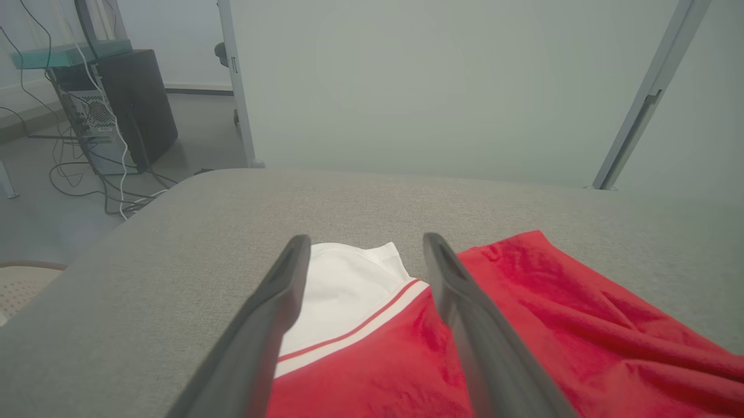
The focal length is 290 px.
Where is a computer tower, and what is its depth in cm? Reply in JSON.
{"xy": [125, 73], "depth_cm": 115.8}
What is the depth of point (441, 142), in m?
0.768
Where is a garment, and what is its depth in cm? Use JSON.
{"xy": [631, 366], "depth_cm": 19.1}
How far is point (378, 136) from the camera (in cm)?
77.0
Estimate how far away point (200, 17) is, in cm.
234.8
